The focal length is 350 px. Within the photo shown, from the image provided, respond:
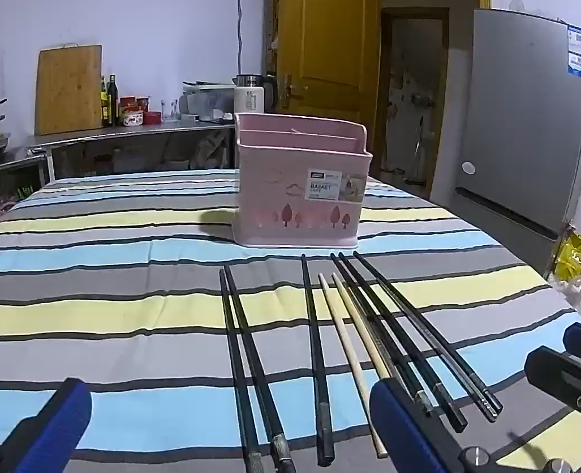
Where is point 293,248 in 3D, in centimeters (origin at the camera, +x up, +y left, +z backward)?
(-1.4, -0.3, -38.3)

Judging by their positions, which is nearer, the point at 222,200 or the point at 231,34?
the point at 222,200

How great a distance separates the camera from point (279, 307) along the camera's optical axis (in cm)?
27.8

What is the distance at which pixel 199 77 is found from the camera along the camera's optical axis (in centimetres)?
173.2

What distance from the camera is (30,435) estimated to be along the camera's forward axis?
2.23 inches

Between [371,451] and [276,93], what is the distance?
1641mm

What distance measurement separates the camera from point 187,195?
1.670 feet

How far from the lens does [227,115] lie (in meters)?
1.592

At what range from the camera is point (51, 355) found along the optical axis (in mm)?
187

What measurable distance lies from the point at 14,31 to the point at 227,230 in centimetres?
163.9

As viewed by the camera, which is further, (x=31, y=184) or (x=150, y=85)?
(x=150, y=85)

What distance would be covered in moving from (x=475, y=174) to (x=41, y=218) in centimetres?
137.5

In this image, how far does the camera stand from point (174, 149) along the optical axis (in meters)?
1.697

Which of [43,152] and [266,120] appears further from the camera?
[43,152]

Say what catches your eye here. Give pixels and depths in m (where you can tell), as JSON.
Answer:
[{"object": "pink utensil basket", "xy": [298, 182], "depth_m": 0.363}, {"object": "grey fridge", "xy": [528, 131]}, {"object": "striped tablecloth", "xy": [64, 335], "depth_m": 0.208}, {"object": "yellow door", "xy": [324, 23], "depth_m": 1.712}]

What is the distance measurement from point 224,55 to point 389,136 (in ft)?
8.230

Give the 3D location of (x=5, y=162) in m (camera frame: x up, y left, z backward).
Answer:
(0.300, 0.964, -0.898)

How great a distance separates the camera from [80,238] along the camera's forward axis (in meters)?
0.347
